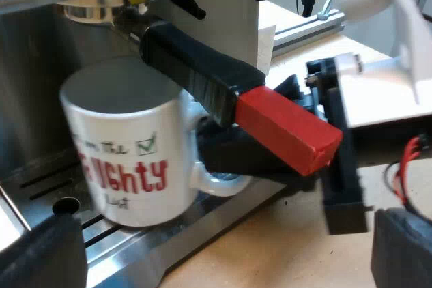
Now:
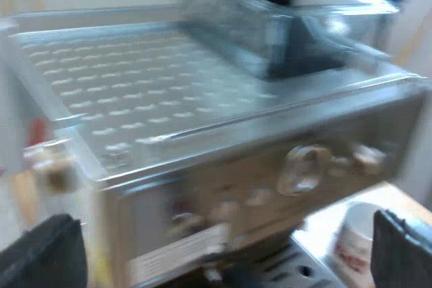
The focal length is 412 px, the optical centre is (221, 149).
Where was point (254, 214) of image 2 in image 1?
out of view
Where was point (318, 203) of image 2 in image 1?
out of view
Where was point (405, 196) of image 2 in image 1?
[368, 50]
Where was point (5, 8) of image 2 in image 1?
out of view
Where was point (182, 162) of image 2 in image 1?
out of view
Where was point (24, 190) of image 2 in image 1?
out of view
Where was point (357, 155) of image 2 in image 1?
out of view
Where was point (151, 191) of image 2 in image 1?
out of view
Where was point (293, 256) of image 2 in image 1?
hidden
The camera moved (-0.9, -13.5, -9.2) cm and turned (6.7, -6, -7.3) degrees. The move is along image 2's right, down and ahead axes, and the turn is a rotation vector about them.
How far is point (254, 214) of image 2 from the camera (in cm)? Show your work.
Match in image 1: out of view, so can't triangulate
Depth by eye ≈ 29.5 cm
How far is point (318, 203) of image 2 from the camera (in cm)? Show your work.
Match in image 1: out of view, so can't triangulate
Depth by eye ≈ 34.0 cm
